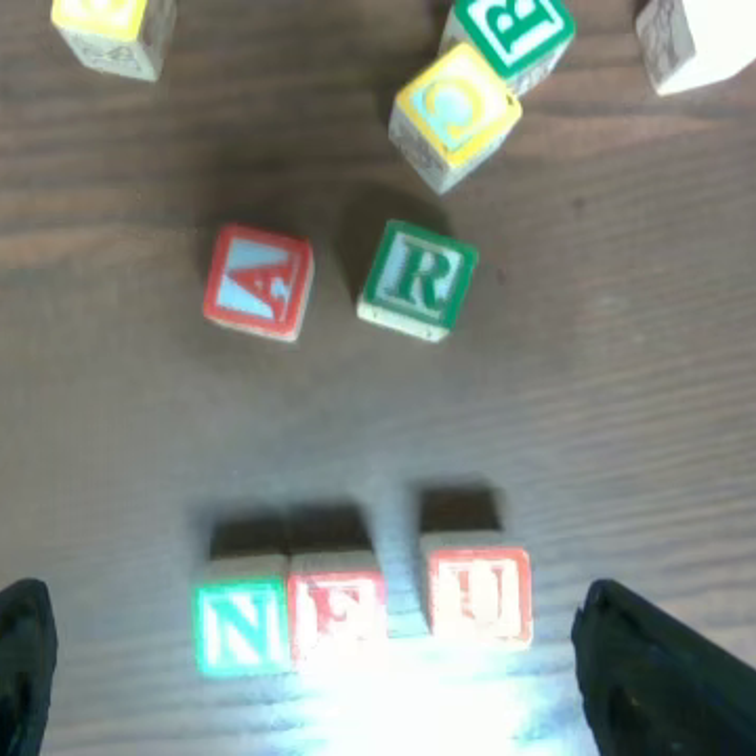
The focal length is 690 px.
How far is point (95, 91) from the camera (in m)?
0.247
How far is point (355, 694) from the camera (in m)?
0.241
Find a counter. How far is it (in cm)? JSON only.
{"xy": [725, 421], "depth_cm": 23.9}
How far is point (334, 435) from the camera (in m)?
0.243
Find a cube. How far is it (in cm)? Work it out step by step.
Location: (259, 282)
Edge pixels: (246, 331), (270, 232)
Apparent size = sqrt((270 - 246)**2 + (331 - 232)**2) = 102 px
Real size ~ 3.2 cm
Distance = focal length * real size / apparent size = 690 * 3.2 / 102 = 21.6 cm
